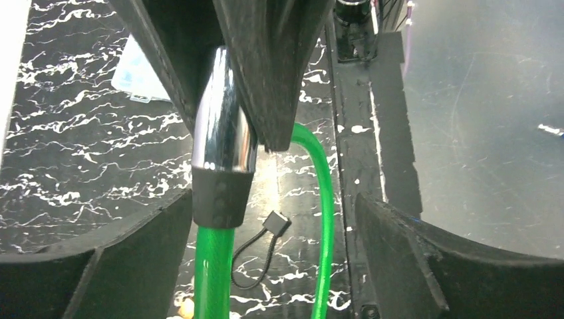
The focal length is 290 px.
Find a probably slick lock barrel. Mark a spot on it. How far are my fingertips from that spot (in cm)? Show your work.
Where the fingertips would meet: at (272, 196), depth ~ 14.9 cm
Probably slick lock barrel: at (224, 153), depth ~ 8.6 cm
Forward = object depth - fingertip depth = 8.6 - 14.9 = -6.3 cm
Right of the fingertips ~ -1.3 cm
Down from the fingertips ~ -2.0 cm
Straight-line distance = sqrt(forward**2 + right**2 + down**2) = sqrt((-6.3)**2 + (-1.3)**2 + (-2.0)**2) = 6.7 cm
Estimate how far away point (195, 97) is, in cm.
9.3
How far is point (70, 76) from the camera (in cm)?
62.8
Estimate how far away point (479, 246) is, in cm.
8.1
